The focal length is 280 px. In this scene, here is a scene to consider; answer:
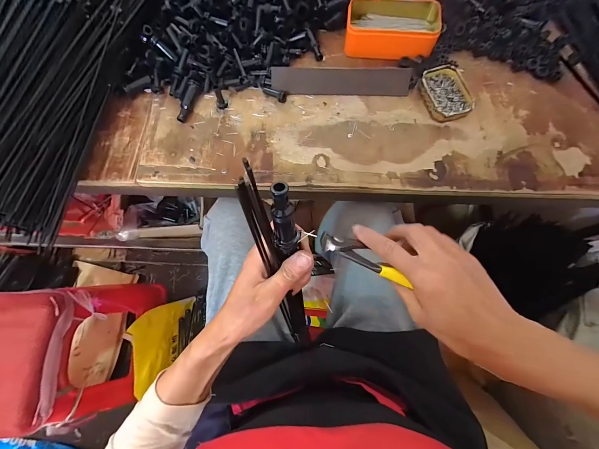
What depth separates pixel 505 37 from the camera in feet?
1.457

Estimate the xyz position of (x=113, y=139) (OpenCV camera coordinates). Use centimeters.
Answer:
(-29.1, -13.3, 43.5)

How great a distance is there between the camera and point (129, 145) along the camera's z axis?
43.2 cm

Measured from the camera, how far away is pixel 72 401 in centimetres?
67.4

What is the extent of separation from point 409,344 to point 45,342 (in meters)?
0.743

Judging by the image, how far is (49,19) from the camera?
38.1 cm

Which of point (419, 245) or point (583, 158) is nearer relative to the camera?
point (419, 245)

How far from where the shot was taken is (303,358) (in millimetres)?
443

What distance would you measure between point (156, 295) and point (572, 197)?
1.147 meters

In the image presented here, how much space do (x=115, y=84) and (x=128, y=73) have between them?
3.3 centimetres

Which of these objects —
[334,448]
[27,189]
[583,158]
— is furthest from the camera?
[583,158]

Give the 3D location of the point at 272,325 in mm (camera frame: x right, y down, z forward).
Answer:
(-44, 168, 463)

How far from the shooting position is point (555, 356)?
23.3 cm

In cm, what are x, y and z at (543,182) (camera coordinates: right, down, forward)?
(34.3, -5.9, 39.2)

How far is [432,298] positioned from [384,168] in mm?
227

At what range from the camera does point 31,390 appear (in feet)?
1.907

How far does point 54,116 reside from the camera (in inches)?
14.84

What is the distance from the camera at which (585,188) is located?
387 millimetres

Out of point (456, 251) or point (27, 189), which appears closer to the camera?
point (456, 251)

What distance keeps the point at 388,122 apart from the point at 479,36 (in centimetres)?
21.2

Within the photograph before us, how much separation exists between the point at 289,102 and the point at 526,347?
0.423 meters

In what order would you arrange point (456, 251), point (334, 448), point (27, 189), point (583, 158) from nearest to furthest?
point (334, 448), point (456, 251), point (27, 189), point (583, 158)

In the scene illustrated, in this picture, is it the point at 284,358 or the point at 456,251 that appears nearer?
the point at 456,251
